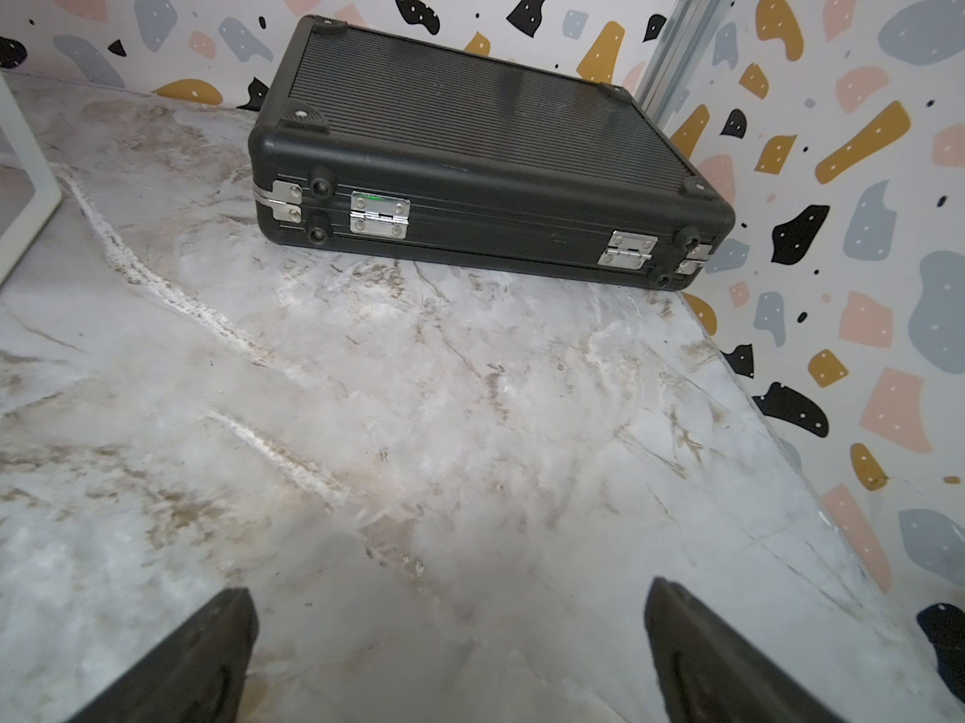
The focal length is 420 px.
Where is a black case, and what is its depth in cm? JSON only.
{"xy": [476, 122], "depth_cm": 27.1}
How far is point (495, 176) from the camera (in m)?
0.233
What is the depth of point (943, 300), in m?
0.227
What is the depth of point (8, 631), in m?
0.122
